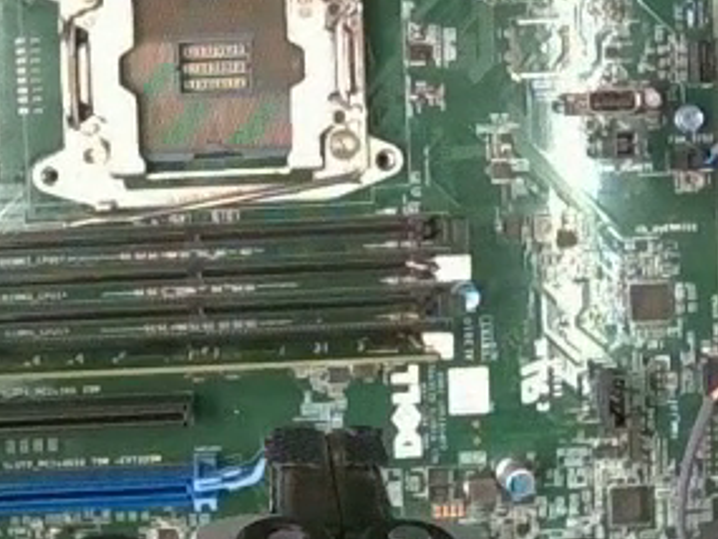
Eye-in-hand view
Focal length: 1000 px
1. how far away is pixel (510,477) from the camera in this shot
I need it in centimetres.
29.2 centimeters
2. how far away is pixel (505,172) from the camera in this shot
I need it in centimetres.
28.5 centimeters
3. Can you tell how far pixel (265,411) is from the camera? I need it in centimetres.
28.6 centimeters
4. I'm wondering how far pixel (270,49) is from pixel (595,401). I need it in centimetres.
13.7 centimeters
5. What's the camera depth reading for pixel (595,401)? I need it in centimetres.
29.7 centimeters
